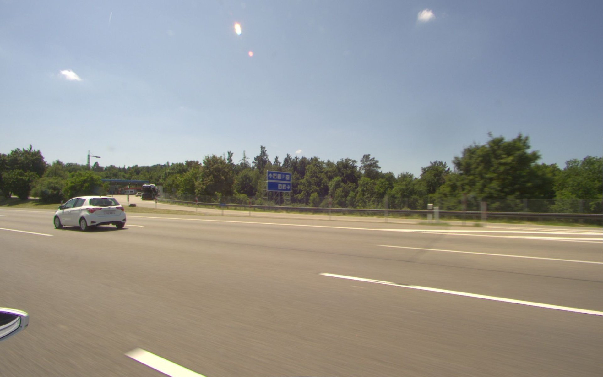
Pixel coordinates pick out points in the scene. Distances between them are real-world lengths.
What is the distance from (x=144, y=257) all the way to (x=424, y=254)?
699 centimetres

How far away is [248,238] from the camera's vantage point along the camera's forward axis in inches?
422

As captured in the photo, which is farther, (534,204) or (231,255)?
(534,204)

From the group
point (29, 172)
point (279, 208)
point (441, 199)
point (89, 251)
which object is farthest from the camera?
point (29, 172)

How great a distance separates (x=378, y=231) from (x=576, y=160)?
72.5 m

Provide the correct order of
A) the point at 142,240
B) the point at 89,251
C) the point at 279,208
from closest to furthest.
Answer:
the point at 89,251 → the point at 142,240 → the point at 279,208

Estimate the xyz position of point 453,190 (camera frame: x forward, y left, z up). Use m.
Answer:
(27.16, -13.36, 0.35)

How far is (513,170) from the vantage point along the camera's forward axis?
24961 millimetres

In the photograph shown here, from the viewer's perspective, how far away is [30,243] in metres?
10.0

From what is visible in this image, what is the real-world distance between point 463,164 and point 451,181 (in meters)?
1.68

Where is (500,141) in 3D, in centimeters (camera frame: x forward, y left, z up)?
(2476, -1595, 405)

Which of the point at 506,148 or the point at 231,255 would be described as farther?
the point at 506,148

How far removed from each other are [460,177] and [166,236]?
1010 inches

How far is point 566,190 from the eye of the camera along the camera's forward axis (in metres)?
64.2

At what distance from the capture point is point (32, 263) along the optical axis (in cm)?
703

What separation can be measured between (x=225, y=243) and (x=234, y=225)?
563cm

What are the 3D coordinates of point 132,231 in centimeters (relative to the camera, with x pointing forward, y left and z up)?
(1311, 719, -151)

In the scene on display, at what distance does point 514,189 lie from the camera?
944 inches

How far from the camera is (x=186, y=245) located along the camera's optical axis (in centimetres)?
923

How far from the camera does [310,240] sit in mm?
10301

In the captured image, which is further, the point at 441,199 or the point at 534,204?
the point at 441,199

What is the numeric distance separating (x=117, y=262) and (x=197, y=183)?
2044 inches

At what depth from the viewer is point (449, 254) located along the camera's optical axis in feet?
25.5
